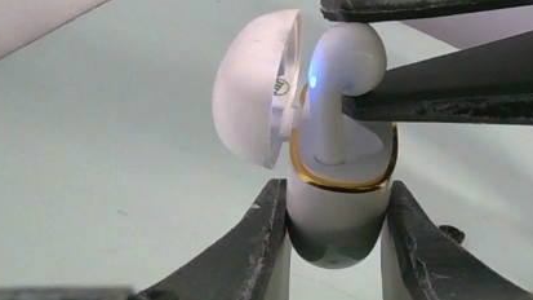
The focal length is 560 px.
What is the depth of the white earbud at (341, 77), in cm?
11.2
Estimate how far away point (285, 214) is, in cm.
12.1
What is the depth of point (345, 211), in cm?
11.4
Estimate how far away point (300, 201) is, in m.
0.115
